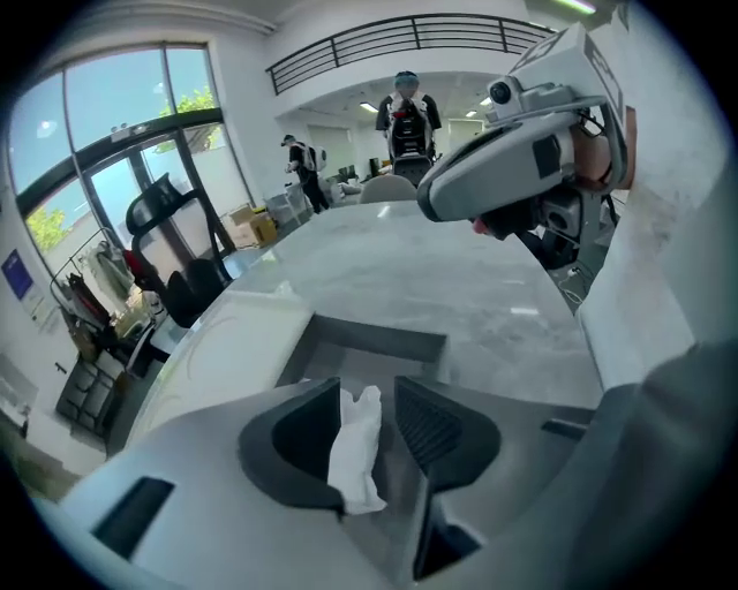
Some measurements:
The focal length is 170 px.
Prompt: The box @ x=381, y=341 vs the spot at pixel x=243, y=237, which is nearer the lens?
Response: the box @ x=381, y=341

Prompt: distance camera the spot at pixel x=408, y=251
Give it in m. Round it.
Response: about 0.34 m

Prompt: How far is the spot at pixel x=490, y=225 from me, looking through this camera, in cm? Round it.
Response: about 10 cm

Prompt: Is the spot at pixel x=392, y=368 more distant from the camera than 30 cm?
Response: no

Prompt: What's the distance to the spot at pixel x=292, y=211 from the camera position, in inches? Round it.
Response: about 116 in

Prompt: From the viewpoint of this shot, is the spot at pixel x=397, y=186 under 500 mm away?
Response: no

